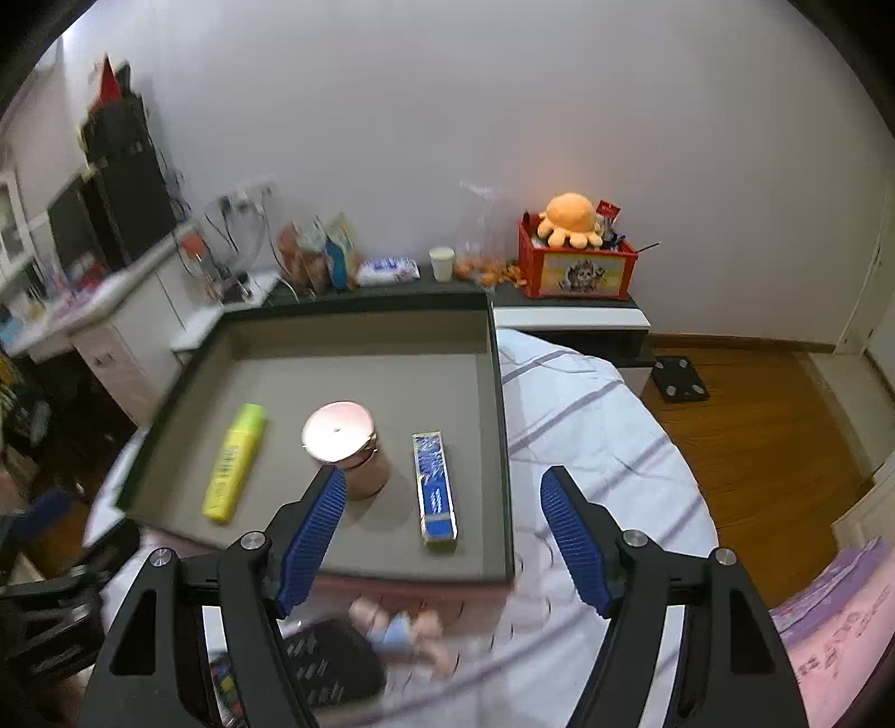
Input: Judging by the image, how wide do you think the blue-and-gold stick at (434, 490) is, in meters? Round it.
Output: 0.02
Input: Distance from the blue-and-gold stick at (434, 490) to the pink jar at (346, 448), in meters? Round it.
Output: 0.06
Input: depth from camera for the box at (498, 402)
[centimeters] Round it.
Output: 22
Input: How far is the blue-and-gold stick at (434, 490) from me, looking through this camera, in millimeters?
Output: 213
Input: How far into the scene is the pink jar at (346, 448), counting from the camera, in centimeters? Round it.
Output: 19
